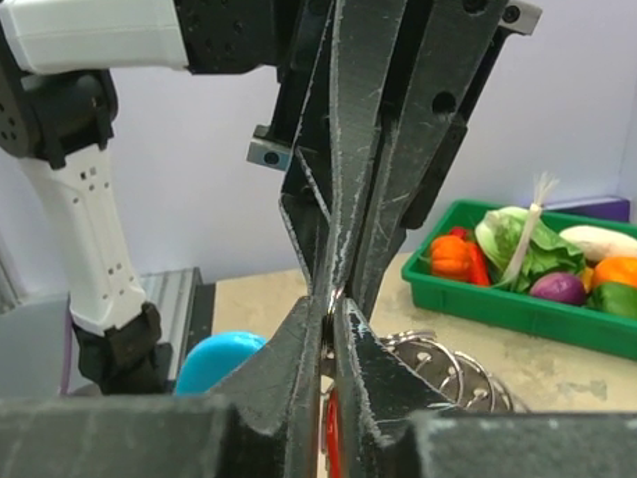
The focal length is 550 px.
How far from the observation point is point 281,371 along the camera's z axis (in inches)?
3.76

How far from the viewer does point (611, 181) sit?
93.3 cm

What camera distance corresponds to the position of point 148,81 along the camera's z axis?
77.3 centimetres

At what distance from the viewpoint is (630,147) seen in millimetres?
887

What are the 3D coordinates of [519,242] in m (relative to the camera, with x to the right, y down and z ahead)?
(0.257, 0.004, 0.691)

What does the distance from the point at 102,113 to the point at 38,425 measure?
48.6 cm

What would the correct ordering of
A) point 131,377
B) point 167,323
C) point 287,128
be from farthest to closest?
point 167,323, point 131,377, point 287,128

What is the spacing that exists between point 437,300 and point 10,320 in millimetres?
654

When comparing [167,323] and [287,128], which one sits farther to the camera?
[167,323]

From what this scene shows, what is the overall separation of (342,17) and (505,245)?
2.114 ft

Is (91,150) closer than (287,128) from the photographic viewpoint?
No

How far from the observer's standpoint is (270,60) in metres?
0.28

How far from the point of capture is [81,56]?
379mm

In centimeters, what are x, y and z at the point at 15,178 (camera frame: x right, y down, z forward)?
(-44.8, -9.0, 81.7)

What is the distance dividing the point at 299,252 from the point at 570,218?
2.436 feet

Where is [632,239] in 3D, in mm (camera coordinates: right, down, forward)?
(447, 1, 763)

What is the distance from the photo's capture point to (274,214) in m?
0.90

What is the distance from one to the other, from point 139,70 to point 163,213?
22.5 centimetres

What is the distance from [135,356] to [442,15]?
53.2cm

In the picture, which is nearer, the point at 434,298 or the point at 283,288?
the point at 434,298

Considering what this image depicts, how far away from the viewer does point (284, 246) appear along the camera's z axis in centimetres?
92.7

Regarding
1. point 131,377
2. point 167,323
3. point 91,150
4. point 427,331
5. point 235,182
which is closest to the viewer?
point 91,150

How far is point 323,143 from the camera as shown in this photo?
0.664 feet
